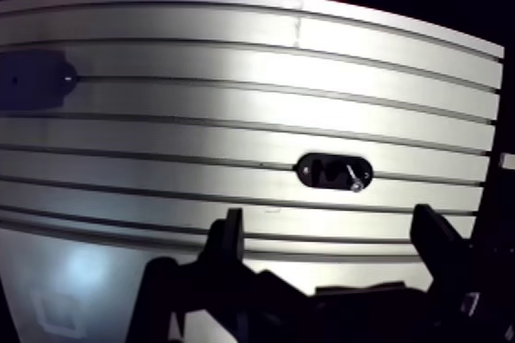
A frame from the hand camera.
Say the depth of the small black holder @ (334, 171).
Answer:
approximately 0.446 m
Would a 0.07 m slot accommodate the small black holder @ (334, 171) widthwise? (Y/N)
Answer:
Y
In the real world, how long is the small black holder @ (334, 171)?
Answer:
approximately 0.107 m
